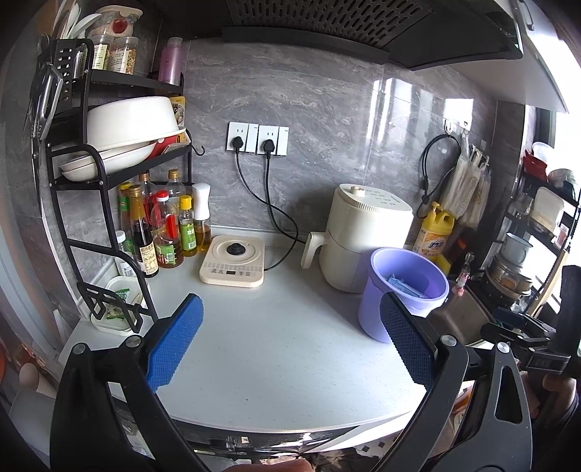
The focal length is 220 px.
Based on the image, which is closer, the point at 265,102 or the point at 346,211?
the point at 346,211

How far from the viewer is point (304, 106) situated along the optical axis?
570 millimetres

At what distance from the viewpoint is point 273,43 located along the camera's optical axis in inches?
18.37

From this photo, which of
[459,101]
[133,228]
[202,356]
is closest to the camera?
[202,356]

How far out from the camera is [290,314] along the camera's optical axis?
50.2cm

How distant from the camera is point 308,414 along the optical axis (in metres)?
0.290

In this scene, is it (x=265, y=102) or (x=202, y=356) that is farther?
(x=265, y=102)

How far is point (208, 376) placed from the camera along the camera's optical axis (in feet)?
1.081

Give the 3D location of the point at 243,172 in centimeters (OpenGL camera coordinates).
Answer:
(-14.0, 18.3, -65.1)

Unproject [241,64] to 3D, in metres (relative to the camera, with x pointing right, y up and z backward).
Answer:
(-0.139, 0.481, -0.494)

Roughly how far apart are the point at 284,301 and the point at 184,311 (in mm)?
470

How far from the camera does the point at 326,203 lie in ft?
2.357

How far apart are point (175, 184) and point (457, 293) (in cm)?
95.7

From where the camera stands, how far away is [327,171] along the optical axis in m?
0.667

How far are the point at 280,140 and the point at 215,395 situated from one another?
63.9 centimetres

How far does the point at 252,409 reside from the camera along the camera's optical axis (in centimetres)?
28.9

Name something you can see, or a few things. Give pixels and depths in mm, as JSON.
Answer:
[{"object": "small tray", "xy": [119, 322], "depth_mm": 348}]

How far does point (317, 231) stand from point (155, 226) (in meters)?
0.511
